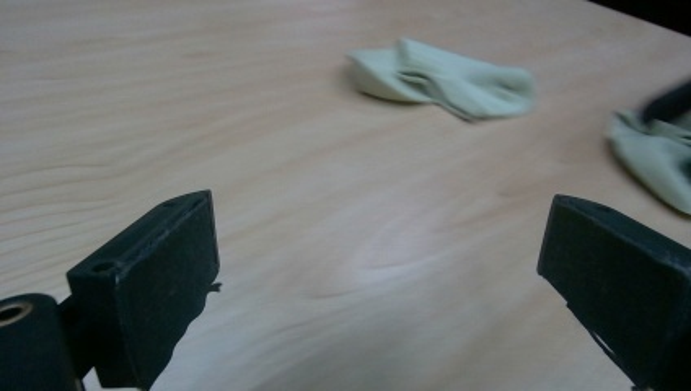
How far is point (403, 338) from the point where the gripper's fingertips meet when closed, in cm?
5.0

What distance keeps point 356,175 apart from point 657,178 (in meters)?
0.176

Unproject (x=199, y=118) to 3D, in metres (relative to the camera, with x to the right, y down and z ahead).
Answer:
(-0.092, -0.049, 0.223)

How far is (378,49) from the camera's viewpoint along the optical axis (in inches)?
11.29

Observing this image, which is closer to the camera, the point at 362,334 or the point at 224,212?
the point at 362,334

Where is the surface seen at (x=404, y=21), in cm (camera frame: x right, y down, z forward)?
(6.2, -18.2, 36.8)

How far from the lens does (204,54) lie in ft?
0.940

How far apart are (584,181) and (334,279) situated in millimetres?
161

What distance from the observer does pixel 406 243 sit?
6.41 inches

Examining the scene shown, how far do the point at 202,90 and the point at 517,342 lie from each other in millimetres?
239

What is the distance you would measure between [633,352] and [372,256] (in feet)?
0.324

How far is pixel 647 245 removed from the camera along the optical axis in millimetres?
67

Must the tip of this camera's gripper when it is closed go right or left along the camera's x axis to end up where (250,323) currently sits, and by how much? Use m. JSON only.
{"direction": "left", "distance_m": 0.045}

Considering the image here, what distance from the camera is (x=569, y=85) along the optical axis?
0.960 feet

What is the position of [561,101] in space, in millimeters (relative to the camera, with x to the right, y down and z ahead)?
(167, -73, 272)

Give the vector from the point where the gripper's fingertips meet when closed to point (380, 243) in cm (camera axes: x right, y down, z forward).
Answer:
(0.6, 1.4, 4.8)

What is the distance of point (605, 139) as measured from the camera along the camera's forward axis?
239mm

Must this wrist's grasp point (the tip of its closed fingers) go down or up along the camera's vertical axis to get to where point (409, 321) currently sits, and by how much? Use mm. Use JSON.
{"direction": "down", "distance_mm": 41}

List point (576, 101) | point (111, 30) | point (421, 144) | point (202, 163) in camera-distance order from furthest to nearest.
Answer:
point (111, 30), point (576, 101), point (421, 144), point (202, 163)

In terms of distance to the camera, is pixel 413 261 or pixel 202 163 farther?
pixel 202 163

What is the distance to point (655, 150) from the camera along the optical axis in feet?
0.705

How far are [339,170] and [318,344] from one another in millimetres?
96

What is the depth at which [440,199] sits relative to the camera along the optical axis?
7.29 inches

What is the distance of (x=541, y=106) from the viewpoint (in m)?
0.264

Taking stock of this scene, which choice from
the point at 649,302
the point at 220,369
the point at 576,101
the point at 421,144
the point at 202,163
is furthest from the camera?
the point at 576,101
